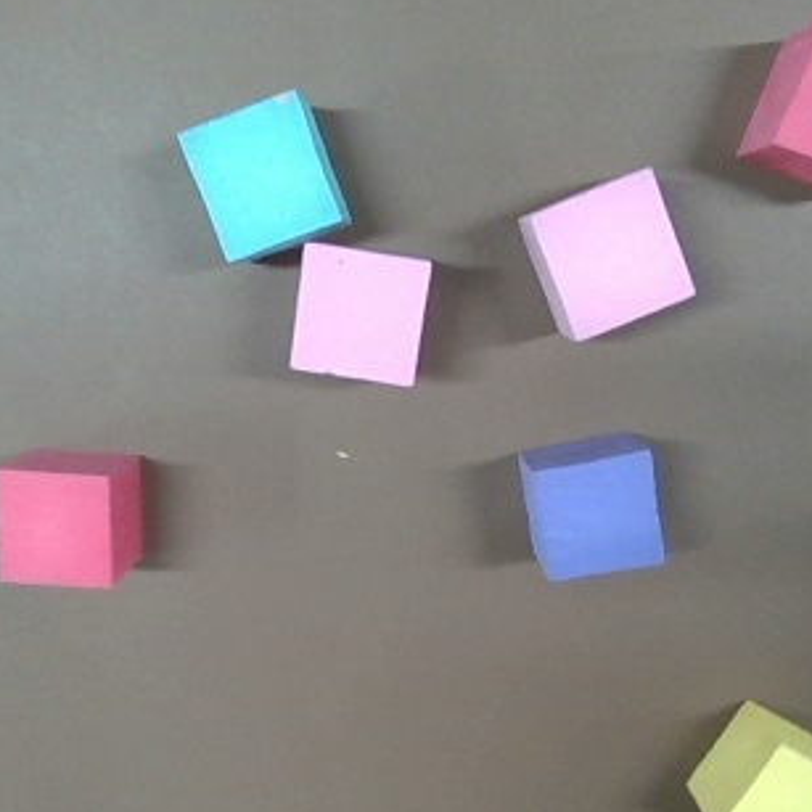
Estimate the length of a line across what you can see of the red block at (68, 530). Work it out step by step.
Physical span ≈ 6.8 cm
Edges: (68, 453), (68, 585)
Apparent span = 585 − 453 = 132 px
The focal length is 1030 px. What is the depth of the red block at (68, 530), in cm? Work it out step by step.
Depth = focal length × physical span ÷ apparent span = 1030 × 6.8 ÷ 132 = 53.1 cm
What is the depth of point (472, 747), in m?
0.607
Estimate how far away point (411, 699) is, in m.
0.599
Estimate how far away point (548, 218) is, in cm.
47.2
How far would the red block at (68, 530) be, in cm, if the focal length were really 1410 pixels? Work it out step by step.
Depth = focal length × physical span ÷ apparent span = 1410 × 6.8 ÷ 132 = 72.6 cm
